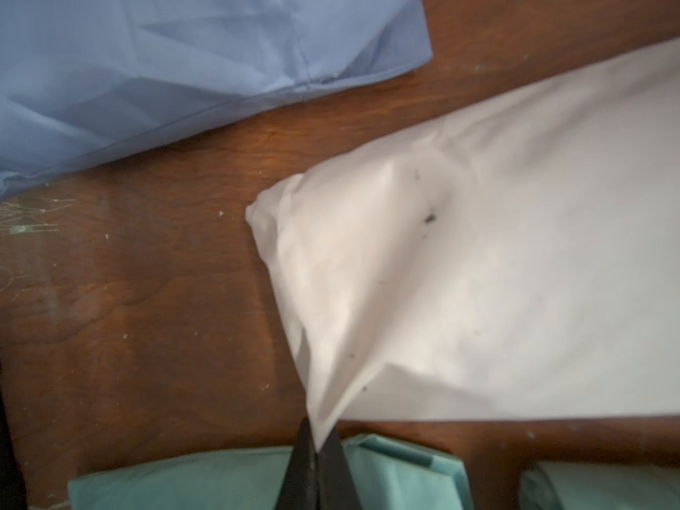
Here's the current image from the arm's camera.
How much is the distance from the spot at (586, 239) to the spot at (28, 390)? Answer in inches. It's about 9.7 inches.
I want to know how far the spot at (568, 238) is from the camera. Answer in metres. Maybe 0.071 metres.
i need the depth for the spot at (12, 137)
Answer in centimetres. Maybe 8.6 centimetres.
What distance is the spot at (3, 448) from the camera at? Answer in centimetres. Close to 13.7 centimetres.
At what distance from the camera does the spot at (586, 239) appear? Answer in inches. 2.8 inches, roughly.
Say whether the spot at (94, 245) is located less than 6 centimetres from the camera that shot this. No.
